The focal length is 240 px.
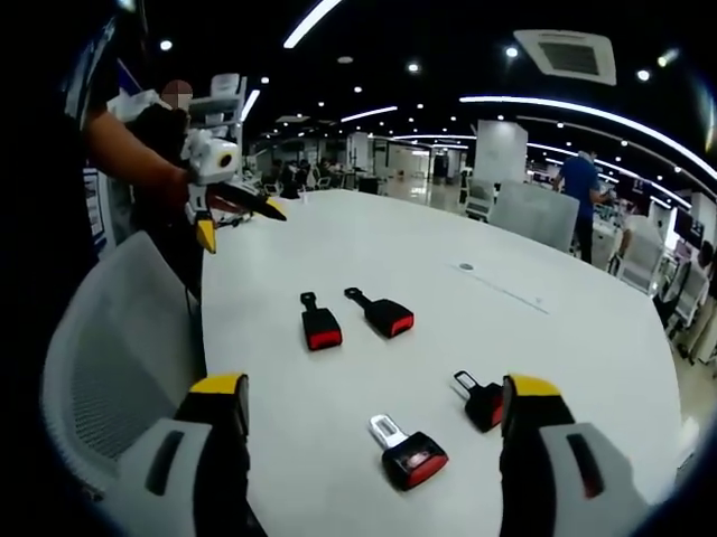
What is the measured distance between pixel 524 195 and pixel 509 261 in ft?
1.855

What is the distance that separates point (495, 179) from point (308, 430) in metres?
5.531

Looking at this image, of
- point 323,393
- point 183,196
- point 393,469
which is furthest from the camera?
point 183,196

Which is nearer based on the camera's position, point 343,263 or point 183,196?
point 183,196

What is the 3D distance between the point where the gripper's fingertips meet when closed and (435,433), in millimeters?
147

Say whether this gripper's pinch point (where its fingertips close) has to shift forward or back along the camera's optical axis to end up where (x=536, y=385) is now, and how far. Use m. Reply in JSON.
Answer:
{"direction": "back", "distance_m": 0.044}

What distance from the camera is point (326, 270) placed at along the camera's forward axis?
54.2 centimetres

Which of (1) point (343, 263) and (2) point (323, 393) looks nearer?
(2) point (323, 393)

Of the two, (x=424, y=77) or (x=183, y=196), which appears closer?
(x=183, y=196)

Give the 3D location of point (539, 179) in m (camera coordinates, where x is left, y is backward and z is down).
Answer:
(-4.819, -4.920, -2.649)

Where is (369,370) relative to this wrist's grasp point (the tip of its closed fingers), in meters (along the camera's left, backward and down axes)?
(0.001, -0.159, 0.062)

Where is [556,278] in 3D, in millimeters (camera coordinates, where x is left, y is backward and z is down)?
(-576, -551, 12)

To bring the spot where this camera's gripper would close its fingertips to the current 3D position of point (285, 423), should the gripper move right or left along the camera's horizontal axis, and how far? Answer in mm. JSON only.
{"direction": "left", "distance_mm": 91}

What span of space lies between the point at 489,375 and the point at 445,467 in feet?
0.485

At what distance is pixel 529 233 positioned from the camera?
3.004 ft

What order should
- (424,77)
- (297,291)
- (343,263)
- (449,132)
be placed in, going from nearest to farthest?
(297,291) < (343,263) < (424,77) < (449,132)

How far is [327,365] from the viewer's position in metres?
0.289

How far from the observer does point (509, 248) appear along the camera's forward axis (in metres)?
0.742

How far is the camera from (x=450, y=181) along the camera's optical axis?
559.4cm

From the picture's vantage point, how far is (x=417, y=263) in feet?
1.935

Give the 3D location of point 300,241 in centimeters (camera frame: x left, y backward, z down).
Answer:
(20.8, -72.3, -10.5)

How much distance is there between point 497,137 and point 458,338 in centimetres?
560.4

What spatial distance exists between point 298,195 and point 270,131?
562.4 cm

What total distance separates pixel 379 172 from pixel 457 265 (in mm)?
6100

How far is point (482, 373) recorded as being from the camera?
0.273 metres

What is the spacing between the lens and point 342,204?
1324mm

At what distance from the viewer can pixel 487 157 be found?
4331mm
